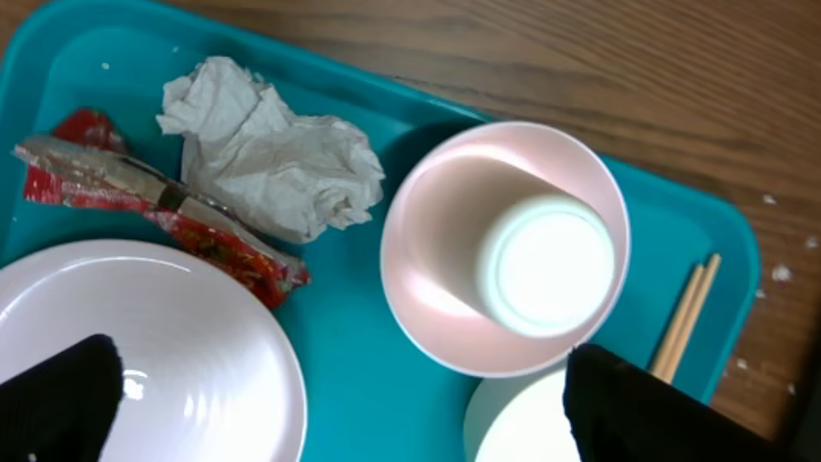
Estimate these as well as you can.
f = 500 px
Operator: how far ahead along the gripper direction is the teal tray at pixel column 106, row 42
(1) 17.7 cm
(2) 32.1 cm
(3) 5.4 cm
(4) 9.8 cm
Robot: 1
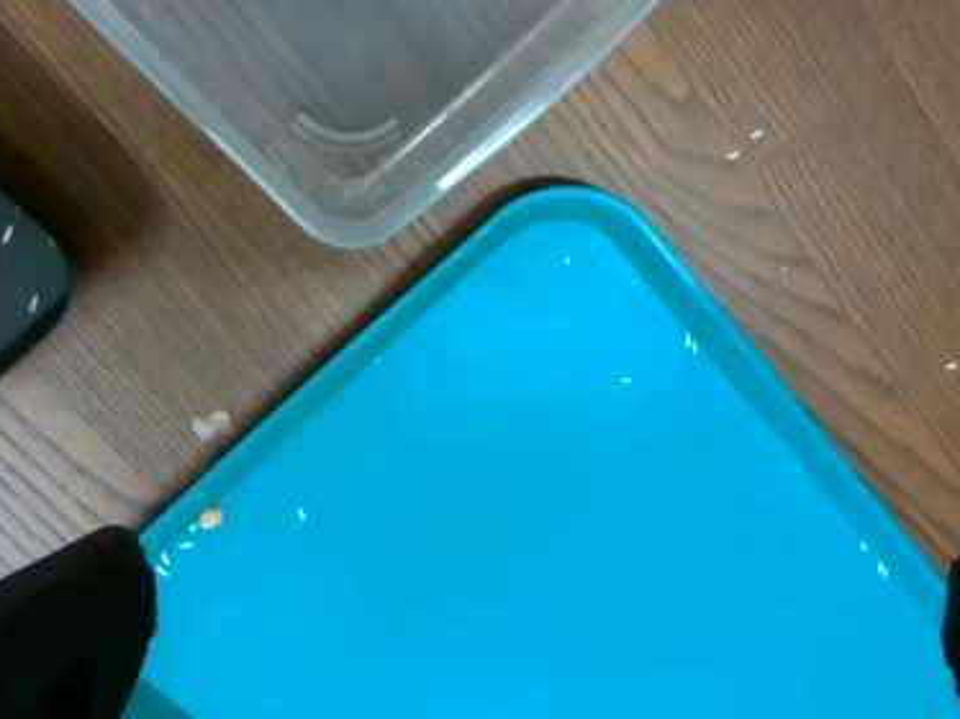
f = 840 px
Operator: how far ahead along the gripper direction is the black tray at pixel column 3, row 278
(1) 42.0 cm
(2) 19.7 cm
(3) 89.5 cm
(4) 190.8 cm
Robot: 2
